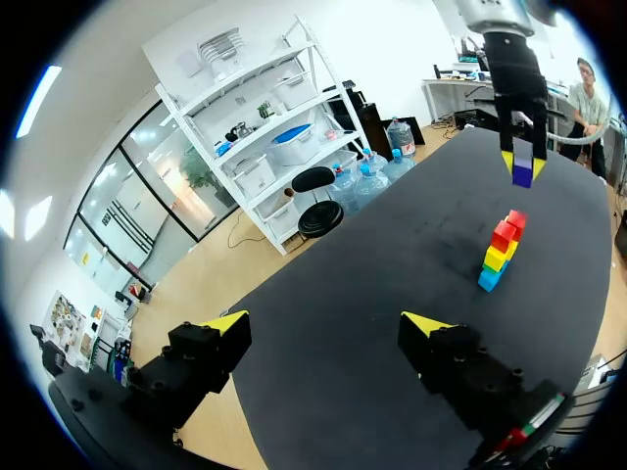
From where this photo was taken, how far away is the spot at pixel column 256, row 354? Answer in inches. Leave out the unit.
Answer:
15.0
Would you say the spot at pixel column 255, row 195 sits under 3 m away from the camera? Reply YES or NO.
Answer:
YES
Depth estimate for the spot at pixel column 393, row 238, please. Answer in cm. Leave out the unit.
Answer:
44.3
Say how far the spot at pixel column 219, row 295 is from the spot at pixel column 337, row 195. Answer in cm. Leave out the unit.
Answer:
148.8
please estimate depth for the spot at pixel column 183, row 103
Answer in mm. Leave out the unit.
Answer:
1139
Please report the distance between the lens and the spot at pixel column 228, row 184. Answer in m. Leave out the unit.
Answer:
1.285
